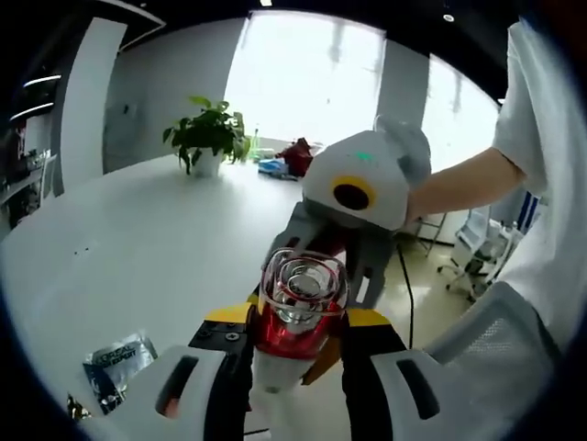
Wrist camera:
How far does the camera sit from the spot at (405, 322), in centimetres?
114.0 cm
How far does the camera sit from the spot at (450, 158), in centimetres?
204.0 cm
How far does the camera sit from the spot at (438, 300), in centimetres?
140.2 cm
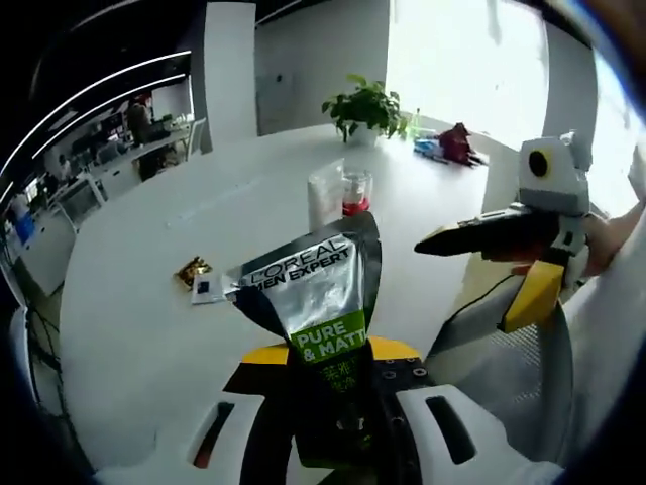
How far does the camera sit from the spot at (402, 380), in centimetres?
6.7 cm
How far does the camera sit from the spot at (460, 86), in centimetres?
142.1 cm
How far does the camera sit from the spot at (316, 218), in centimetres?
20.9 cm
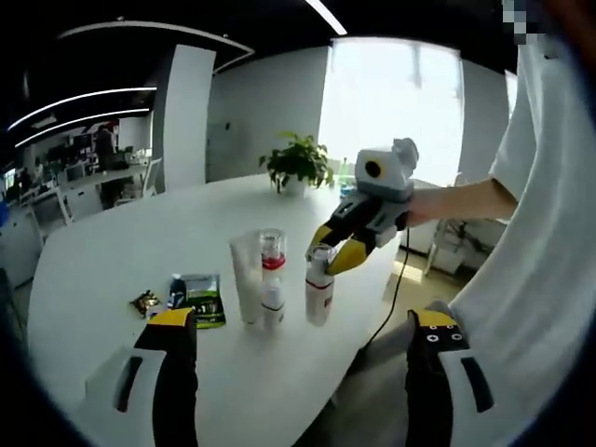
How far does the camera sit from the spot at (391, 74), in centimetres?
172.9 cm
How far does the camera sit from the spot at (351, 102), in centimetres?
212.0 cm
How far does the camera sit from the spot at (359, 268), in centimetres?
50.9 cm
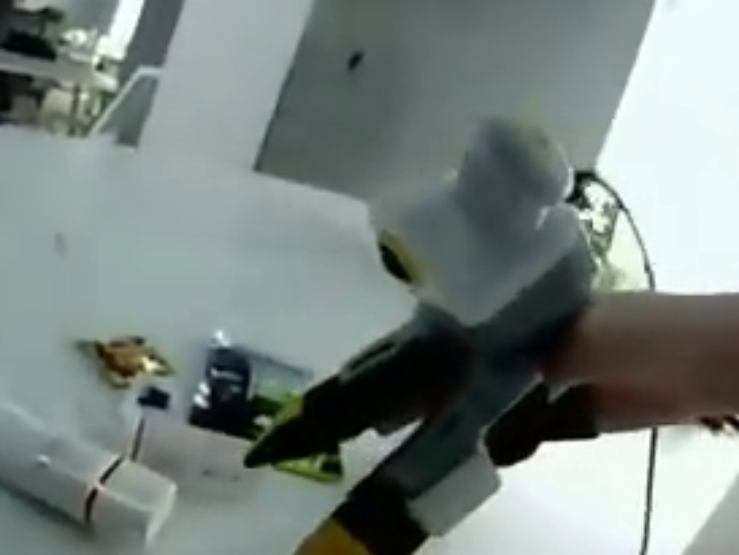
How far does the camera sit from the spot at (458, 31), in centimetres?
313.6 cm
How far does the camera sit from the spot at (477, 531), in centimetres?
40.9 cm
How far does the camera sit from the spot at (180, 41), in centimetres?
265.8 cm
